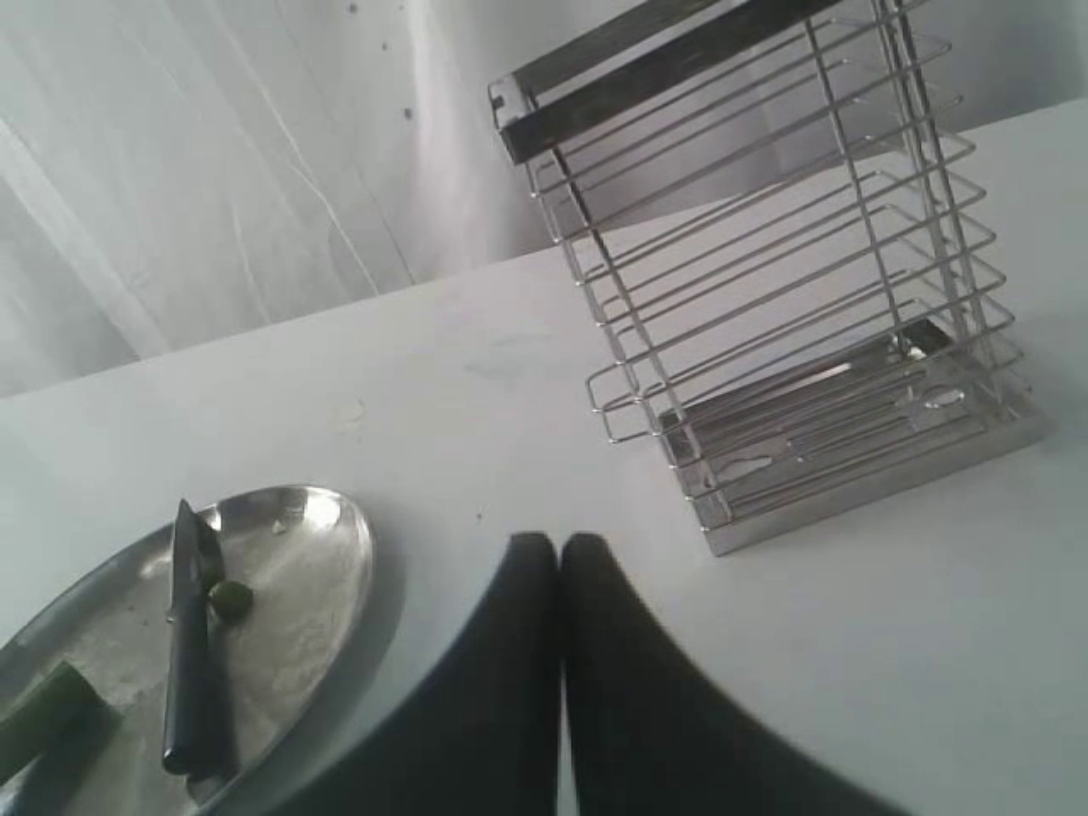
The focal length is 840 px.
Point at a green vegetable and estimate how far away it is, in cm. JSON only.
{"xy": [232, 599], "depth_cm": 48.5}
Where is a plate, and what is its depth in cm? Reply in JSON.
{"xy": [296, 543], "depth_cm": 52.4}
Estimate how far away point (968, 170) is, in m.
0.643
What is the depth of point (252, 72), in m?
0.856
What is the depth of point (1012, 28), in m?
0.695
